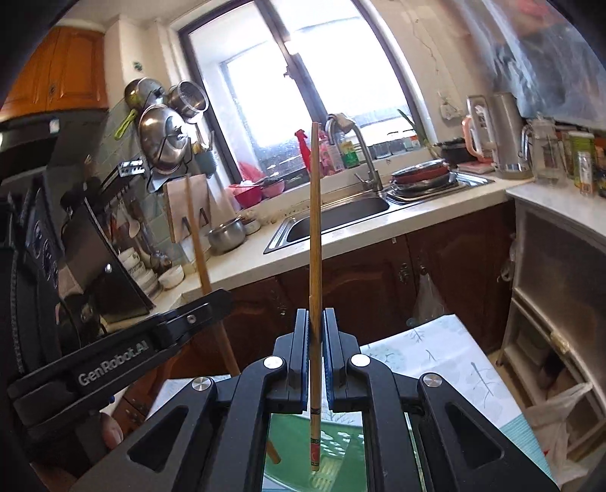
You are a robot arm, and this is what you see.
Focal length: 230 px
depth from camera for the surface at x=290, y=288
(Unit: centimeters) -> Its depth is about 64.3 centimeters.
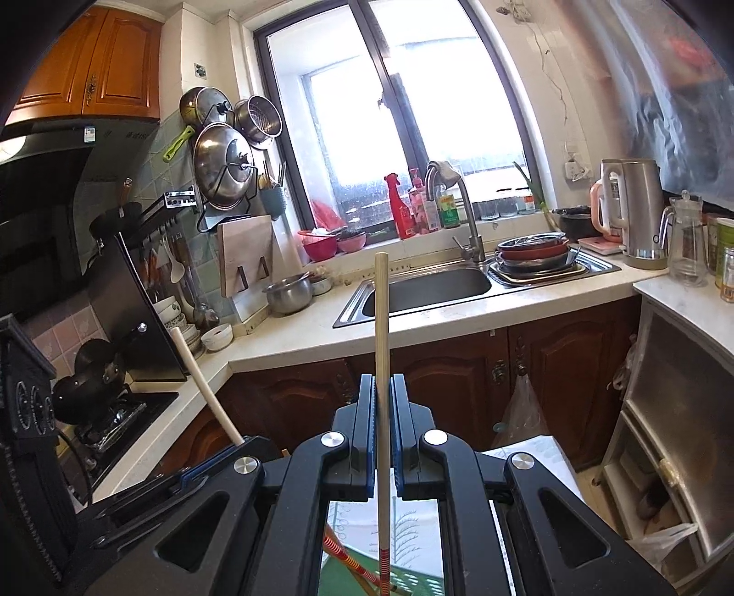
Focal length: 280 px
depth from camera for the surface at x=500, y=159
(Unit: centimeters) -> Its depth is about 103.3 centimeters.
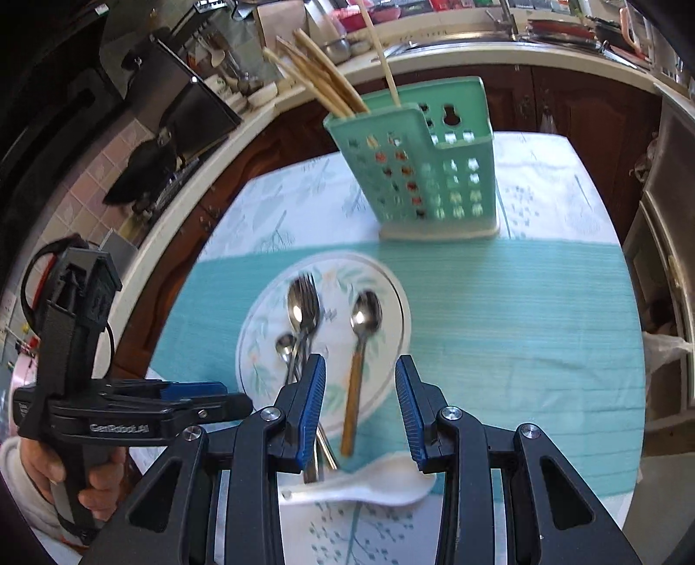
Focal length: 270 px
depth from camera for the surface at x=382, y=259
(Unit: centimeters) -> Its depth is about 24.0 centimeters.
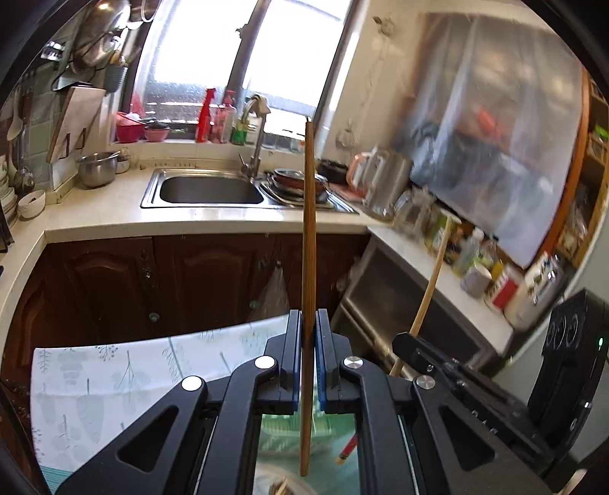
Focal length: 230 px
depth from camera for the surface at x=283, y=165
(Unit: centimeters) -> Its depth is about 121.2 centimeters.
